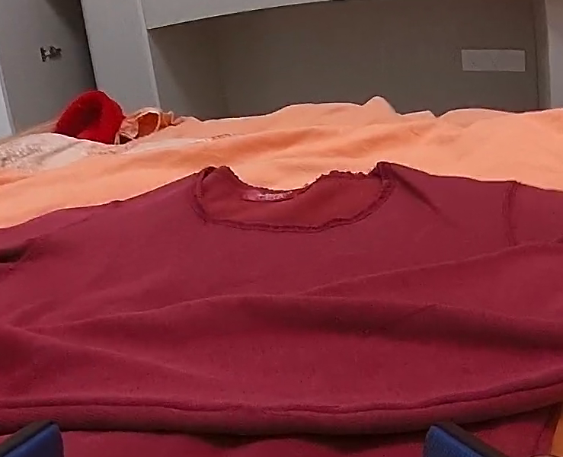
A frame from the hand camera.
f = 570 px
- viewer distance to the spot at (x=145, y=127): 142 cm.
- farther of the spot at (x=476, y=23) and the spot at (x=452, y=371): The spot at (x=476, y=23).
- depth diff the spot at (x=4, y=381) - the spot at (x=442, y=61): -189 cm.
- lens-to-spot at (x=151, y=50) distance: 201 cm.
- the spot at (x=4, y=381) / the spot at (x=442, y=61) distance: 217 cm.
